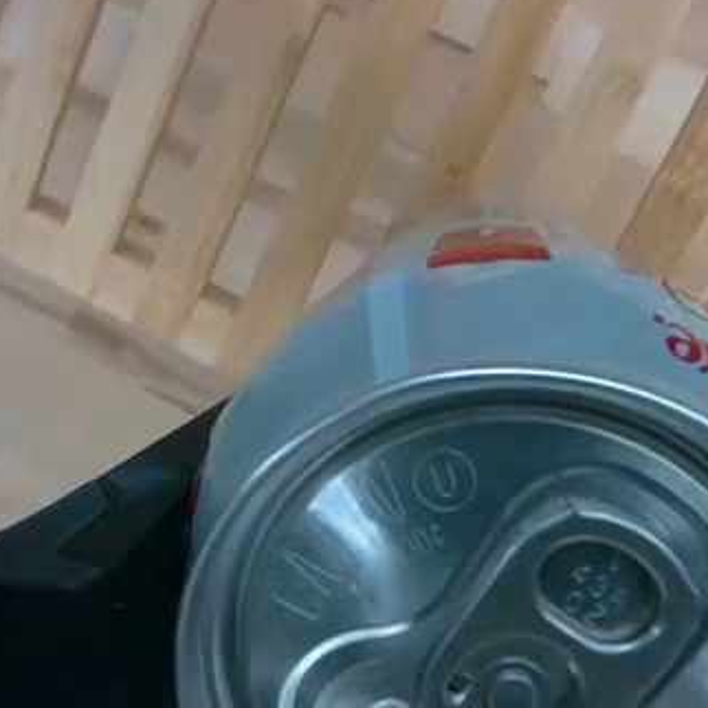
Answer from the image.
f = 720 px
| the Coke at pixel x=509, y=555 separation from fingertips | 51 mm. |
